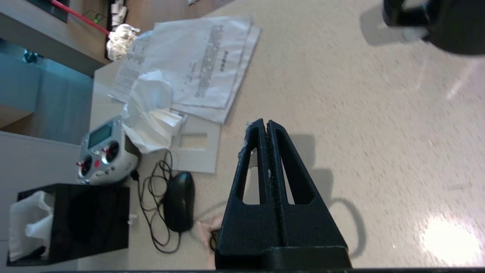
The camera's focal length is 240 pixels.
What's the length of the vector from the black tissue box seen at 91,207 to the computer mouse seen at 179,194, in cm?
Approximately 20.2 cm
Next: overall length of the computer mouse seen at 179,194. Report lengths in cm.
Approximately 11.6 cm
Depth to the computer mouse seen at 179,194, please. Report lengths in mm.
Approximately 485 mm
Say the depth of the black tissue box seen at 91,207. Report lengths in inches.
Approximately 20.3 in
